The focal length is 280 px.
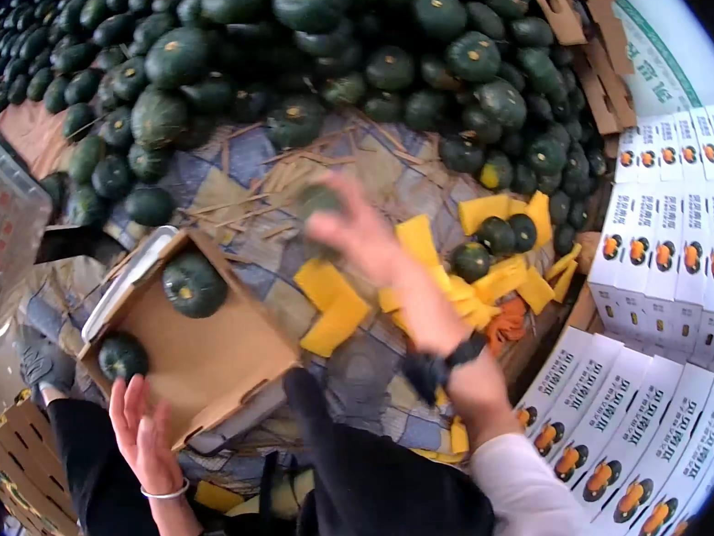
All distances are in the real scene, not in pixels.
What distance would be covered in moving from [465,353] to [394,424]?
32.5 centimetres

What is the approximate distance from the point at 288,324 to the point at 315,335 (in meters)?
0.051

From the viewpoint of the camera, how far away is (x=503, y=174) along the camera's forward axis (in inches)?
19.85

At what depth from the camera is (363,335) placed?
510 millimetres

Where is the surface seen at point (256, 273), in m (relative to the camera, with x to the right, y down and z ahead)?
(-0.168, 0.010, 0.452)

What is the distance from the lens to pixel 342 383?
0.445 meters

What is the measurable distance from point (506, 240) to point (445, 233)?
0.124 metres

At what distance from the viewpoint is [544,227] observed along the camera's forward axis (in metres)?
0.563

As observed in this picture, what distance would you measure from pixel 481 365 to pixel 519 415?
36.4 centimetres

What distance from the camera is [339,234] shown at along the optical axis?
0.913 feet

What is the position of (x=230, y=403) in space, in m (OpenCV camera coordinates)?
(-0.187, 0.206, 0.358)

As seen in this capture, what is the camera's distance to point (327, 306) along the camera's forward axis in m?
0.467

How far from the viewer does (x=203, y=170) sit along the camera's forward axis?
1.322 ft

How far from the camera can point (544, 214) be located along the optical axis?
1.784 feet

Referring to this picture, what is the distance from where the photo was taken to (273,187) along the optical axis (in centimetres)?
43.6

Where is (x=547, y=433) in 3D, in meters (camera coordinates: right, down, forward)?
(0.387, 0.332, 0.395)
